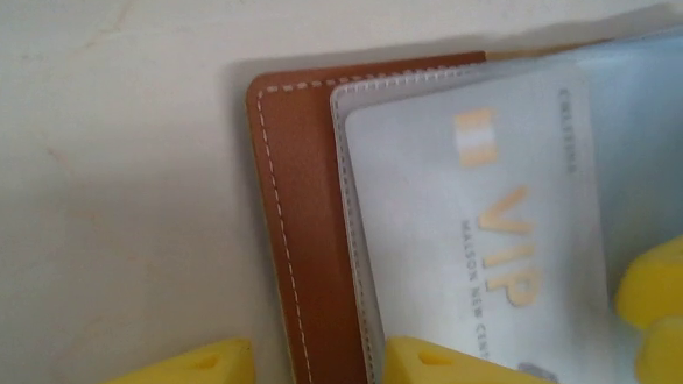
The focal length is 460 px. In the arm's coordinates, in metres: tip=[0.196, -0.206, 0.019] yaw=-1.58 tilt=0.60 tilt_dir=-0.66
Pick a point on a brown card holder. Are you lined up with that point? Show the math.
Brown card holder: at (302, 261)
Where the gripper would land if lowered straight down: (315, 357)
Error right in the image ≈ -0.003 m
Error up in the image ≈ 0.021 m
Image right, in the arm's axes = (cos(yaw), sin(yaw)) = (cos(-1.58), sin(-1.58)) = (-0.009, -1.000)
Image up, in the arm's axes = (-sin(yaw), cos(yaw)) = (1.000, -0.009)
Move = error right · image right + error up · image up = -0.003 · (-0.009, -1.000) + 0.021 · (1.000, -0.009) = (0.021, 0.003) m
New position = tip + move = (0.196, -0.206) + (0.021, 0.003) = (0.217, -0.203) m
Distance to move = √(0.021² + 0.003²) = 0.021 m
Lined up (within 0.02 m)? 0.021 ≥ 0.02, so no
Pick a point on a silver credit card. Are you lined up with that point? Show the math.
Silver credit card: at (485, 236)
Where the gripper would land if lowered straight down: (315, 357)
Error right in the image ≈ 0.040 m
Error up in the image ≈ 0.023 m
Image right, in the arm's axes = (cos(yaw), sin(yaw)) = (cos(-1.58), sin(-1.58)) = (-0.009, -1.000)
Image up, in the arm's axes = (-sin(yaw), cos(yaw)) = (1.000, -0.009)
Move = error right · image right + error up · image up = 0.040 · (-0.009, -1.000) + 0.023 · (1.000, -0.009) = (0.023, -0.040) m
New position = tip + move = (0.196, -0.206) + (0.023, -0.040) = (0.219, -0.246) m
Distance to move = √(0.023² + (-0.040)²) = 0.046 m
Lined up (within 0.02 m)? 0.046 ≥ 0.02, so no
